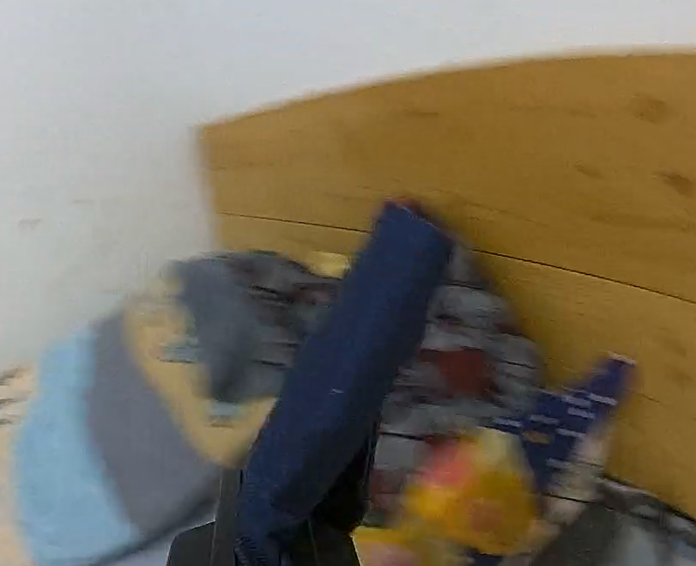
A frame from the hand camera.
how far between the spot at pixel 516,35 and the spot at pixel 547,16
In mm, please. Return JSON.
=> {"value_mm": 45}
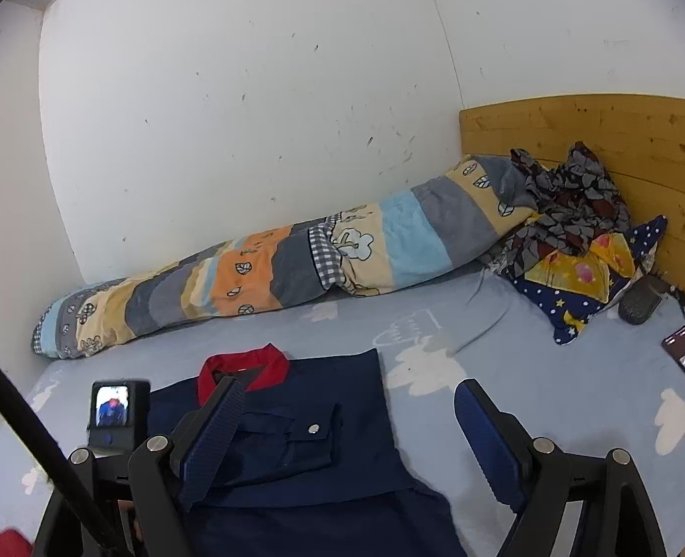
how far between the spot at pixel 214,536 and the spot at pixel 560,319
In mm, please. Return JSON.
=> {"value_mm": 590}
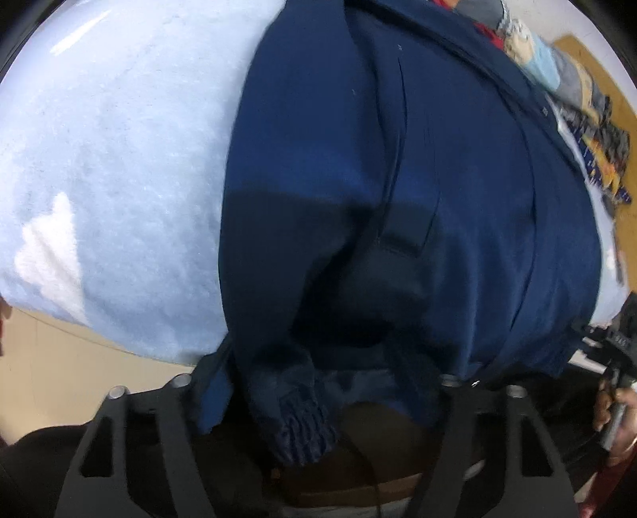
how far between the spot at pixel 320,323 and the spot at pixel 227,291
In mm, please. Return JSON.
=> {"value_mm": 38}
